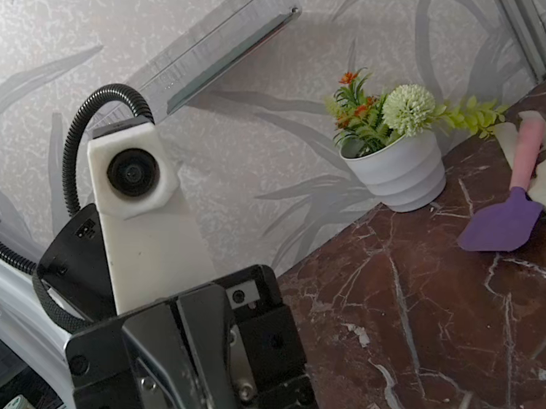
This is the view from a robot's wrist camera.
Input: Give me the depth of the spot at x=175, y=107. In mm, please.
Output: 594mm
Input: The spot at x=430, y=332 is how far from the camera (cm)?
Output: 48.9cm
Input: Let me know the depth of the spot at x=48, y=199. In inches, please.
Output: 27.4in
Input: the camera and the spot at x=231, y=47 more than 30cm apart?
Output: Yep
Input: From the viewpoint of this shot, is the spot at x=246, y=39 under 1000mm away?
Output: Yep
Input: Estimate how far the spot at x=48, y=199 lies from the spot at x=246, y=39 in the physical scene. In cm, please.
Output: 43.7cm
